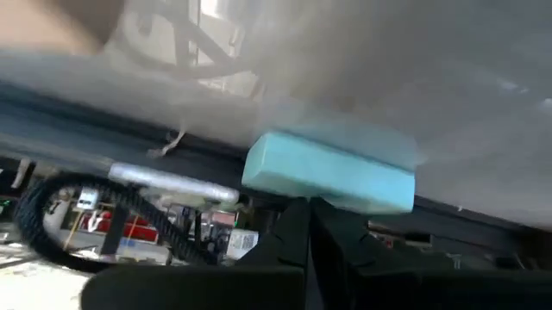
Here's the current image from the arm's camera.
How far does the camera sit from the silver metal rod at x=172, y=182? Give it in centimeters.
~11.0 cm
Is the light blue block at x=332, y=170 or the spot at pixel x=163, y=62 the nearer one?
the spot at pixel x=163, y=62
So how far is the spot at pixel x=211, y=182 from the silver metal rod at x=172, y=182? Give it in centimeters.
~1.5 cm
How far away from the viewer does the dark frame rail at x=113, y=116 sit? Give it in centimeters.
~10.5 cm
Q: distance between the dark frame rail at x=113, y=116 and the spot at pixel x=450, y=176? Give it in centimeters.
~12.9 cm
